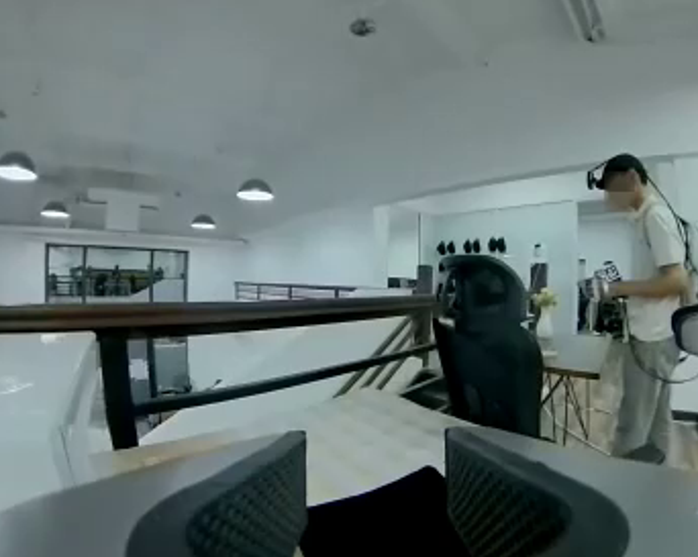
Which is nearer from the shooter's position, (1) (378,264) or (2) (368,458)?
(2) (368,458)

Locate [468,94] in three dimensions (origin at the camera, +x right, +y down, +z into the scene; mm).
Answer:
(1242, -1981, 2872)

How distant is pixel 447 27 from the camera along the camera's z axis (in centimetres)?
234.6

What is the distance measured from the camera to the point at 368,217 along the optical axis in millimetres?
4336

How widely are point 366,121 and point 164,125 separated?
2744 millimetres

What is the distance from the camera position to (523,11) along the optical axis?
198.0cm

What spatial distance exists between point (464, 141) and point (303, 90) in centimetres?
195.3

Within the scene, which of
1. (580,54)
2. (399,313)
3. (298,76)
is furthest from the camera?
(298,76)

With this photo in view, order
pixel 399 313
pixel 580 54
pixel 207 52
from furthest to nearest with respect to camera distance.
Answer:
pixel 207 52, pixel 580 54, pixel 399 313

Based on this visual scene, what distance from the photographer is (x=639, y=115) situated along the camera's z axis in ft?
5.744

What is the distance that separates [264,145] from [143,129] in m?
1.757

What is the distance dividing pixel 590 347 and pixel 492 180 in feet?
6.598

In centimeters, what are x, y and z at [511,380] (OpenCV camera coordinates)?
(32.7, 20.9, 55.8)

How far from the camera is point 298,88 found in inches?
129.60

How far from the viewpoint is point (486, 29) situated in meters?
2.313

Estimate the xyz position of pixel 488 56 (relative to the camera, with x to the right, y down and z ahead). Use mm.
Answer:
(1429, -2375, 2656)

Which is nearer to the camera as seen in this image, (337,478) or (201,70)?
(337,478)

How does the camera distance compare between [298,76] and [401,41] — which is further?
[298,76]

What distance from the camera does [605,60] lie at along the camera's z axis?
1.887m

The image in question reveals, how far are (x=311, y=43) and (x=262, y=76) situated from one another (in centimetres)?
71.4

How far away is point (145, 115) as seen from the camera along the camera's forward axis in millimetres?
3407

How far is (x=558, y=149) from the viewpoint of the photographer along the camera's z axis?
230.5 cm

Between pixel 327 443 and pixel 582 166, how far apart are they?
9.633ft
